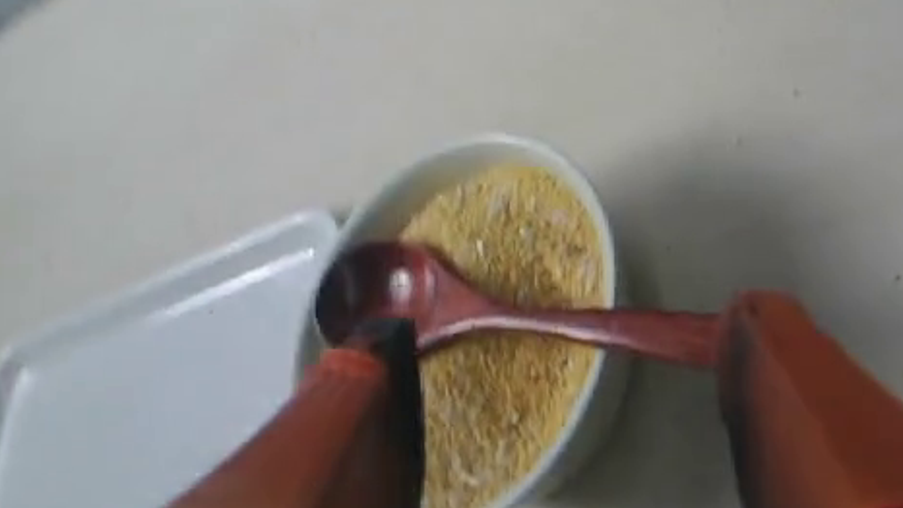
Question: How far is the small white bowl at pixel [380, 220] beyond where the jaws currently end, along the gripper axis?
Answer: 20 centimeters

Question: In the direction the gripper is pointing, how far off is the spoon?
Answer: 18 centimeters

Question: My fingers vs the small white bowl: how far apart, left to right?
Answer: 6 centimeters left

Question: Need to know: does aligning with the spoon require a leftward move of the jaws?
Answer: Yes

